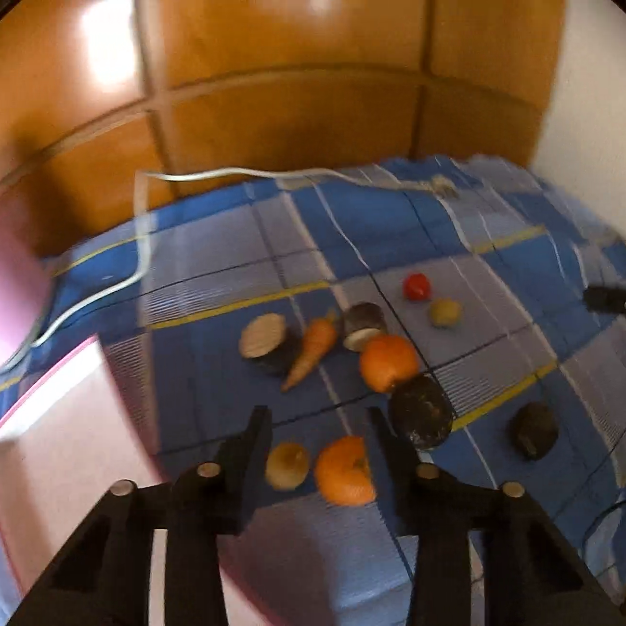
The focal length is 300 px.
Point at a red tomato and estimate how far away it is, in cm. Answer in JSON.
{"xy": [415, 287], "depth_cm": 23.9}
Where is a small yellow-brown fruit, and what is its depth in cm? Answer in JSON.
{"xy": [288, 464], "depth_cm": 15.6}
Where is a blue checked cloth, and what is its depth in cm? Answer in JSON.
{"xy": [415, 230], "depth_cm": 30.7}
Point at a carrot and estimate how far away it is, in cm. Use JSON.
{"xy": [310, 351], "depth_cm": 20.8}
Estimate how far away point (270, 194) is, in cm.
33.1
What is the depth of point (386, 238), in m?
0.299
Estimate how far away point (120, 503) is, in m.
0.057
